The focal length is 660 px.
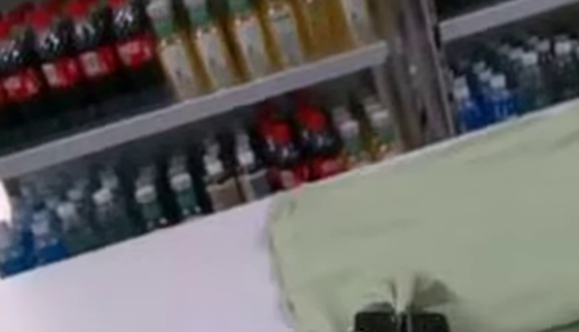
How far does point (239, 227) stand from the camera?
0.491 meters

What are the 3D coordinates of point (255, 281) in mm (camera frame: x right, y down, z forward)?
(-20, 71, 410)

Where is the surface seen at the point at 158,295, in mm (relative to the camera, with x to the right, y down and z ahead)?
(-83, 83, 432)

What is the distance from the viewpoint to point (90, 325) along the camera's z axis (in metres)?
0.424

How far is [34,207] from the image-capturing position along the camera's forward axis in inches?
58.52

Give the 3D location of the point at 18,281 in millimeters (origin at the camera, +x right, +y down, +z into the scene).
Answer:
(-203, 88, 522)

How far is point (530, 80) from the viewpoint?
4.519 feet

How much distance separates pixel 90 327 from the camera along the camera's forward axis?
1.383 ft

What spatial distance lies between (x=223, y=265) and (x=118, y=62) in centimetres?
94.3

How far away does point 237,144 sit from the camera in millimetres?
1470

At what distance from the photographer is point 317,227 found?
1.428 ft

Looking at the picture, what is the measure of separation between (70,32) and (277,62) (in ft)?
1.289

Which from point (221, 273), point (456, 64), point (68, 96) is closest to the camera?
point (221, 273)

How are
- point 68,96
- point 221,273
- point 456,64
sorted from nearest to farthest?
point 221,273 → point 68,96 → point 456,64

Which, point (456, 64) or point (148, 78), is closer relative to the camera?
point (148, 78)

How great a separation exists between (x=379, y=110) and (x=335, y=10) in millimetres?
241

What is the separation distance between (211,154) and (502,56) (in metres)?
0.697

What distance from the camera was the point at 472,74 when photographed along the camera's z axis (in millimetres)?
1504

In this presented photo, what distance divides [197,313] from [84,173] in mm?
1208

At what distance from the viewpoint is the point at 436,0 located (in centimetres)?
133.7

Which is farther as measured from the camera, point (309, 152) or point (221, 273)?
point (309, 152)

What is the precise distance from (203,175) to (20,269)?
0.399 m
